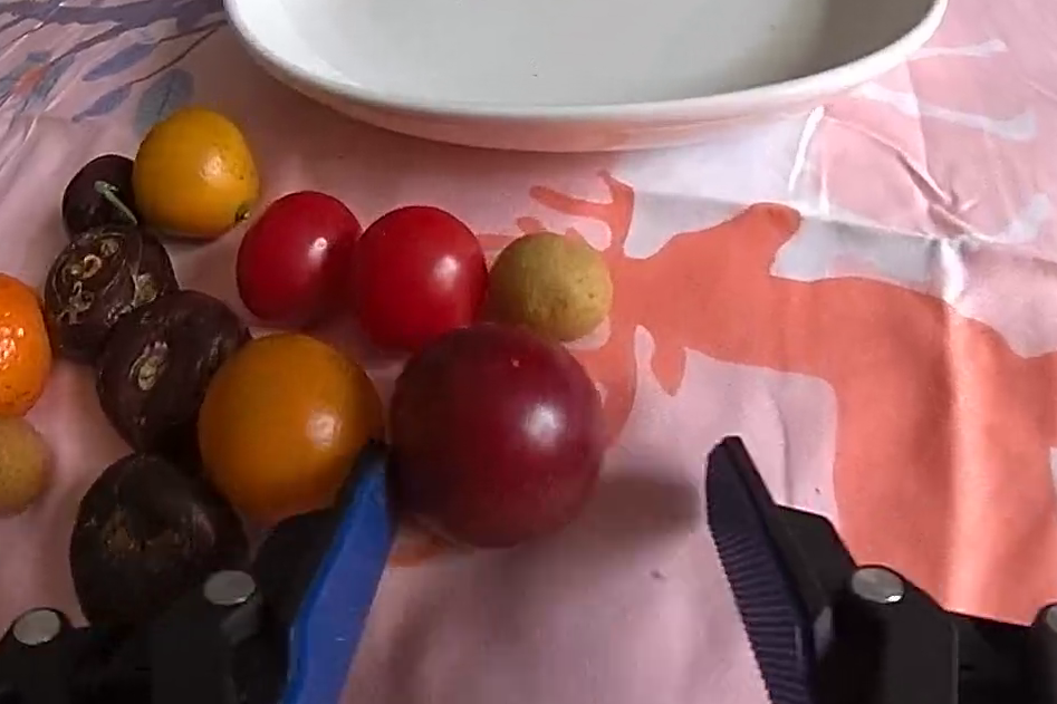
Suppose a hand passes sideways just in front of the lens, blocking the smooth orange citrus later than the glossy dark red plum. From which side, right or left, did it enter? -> right
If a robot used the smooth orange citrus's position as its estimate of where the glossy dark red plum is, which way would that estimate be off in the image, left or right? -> left
